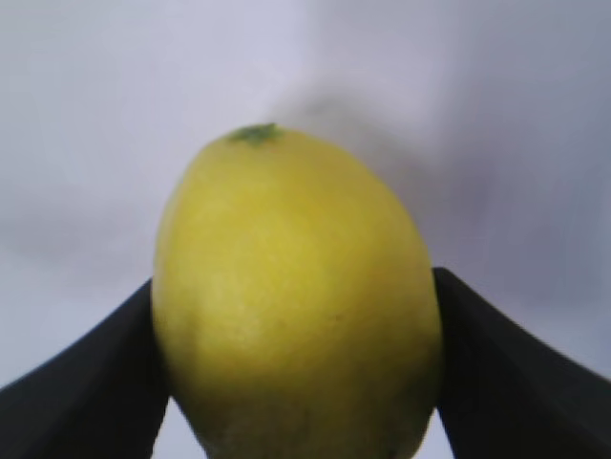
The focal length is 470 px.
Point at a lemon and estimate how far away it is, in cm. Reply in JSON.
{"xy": [298, 327], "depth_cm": 8.1}
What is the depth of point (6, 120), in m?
0.137
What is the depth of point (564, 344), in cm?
15.8
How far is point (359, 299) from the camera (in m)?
0.084
